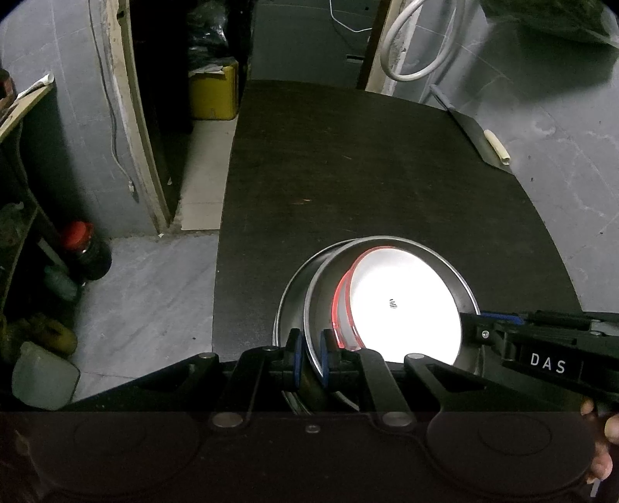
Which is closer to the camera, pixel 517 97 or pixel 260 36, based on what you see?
pixel 517 97

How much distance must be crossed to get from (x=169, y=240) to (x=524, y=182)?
1.20 meters

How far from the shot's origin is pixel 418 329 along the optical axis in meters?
0.17

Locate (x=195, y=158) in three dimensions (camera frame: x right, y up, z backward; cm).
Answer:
(-62.8, 55.5, -136.0)

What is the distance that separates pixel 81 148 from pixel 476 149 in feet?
3.53

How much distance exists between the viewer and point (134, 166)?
788 mm

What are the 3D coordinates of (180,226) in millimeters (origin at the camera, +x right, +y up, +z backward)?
(-574, 160, -1135)

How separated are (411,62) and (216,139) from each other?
1.19 metres

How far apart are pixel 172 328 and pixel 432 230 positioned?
3.006 ft

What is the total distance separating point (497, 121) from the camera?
44.6cm

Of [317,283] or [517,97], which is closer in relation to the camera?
[317,283]

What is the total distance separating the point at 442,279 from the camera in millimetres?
191

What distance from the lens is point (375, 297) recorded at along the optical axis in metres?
0.18

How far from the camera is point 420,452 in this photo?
45 mm

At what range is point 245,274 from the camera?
0.24m

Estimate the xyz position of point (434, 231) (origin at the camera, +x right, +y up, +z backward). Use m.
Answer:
(0.133, 0.036, -0.301)

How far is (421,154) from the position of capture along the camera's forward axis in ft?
1.25

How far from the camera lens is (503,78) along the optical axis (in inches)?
15.67

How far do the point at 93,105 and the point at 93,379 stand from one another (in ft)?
2.94

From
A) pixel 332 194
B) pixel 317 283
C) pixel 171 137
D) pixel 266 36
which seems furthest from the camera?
pixel 171 137

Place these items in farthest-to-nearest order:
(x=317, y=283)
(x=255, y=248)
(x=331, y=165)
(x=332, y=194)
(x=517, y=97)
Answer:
1. (x=517, y=97)
2. (x=331, y=165)
3. (x=332, y=194)
4. (x=255, y=248)
5. (x=317, y=283)

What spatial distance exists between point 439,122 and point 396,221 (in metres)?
0.31

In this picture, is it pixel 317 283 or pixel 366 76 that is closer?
pixel 317 283
